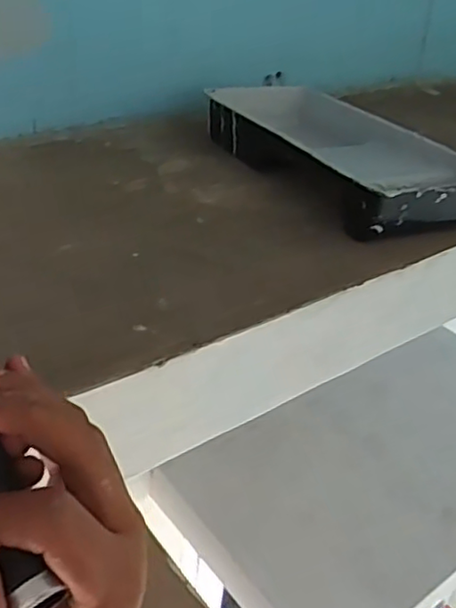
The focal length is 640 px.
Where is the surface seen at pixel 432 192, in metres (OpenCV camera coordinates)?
(0.168, -0.092, 0.534)

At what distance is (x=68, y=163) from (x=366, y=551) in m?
0.677

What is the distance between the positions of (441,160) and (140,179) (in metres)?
0.293

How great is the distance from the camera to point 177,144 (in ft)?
2.403

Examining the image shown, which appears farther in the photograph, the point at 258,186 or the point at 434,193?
the point at 258,186

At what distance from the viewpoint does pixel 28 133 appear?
0.679 meters

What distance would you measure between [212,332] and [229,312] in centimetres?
2.8

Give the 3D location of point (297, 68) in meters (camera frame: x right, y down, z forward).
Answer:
(0.096, -0.329, 0.879)

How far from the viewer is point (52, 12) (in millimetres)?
664

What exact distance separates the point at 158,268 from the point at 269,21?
1.667 ft

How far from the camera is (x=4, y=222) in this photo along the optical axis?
21.03 inches

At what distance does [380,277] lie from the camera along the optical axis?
0.510 meters

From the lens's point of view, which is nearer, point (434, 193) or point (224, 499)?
point (434, 193)

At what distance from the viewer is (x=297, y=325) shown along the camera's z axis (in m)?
0.471

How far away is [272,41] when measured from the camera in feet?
2.809

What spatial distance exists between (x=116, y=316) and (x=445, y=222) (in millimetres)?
326

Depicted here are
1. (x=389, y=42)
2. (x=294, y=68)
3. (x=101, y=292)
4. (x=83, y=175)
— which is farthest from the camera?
(x=389, y=42)

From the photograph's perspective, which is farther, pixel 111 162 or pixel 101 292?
pixel 111 162

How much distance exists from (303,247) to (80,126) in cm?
32.8

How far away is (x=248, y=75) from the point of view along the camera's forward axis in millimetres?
863

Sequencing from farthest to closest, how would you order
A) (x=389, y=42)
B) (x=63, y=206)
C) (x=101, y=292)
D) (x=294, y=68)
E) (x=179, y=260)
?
1. (x=389, y=42)
2. (x=294, y=68)
3. (x=63, y=206)
4. (x=179, y=260)
5. (x=101, y=292)

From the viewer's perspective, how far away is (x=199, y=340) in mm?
419

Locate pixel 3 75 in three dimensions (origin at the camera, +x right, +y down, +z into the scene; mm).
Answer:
(-233, -237, 638)
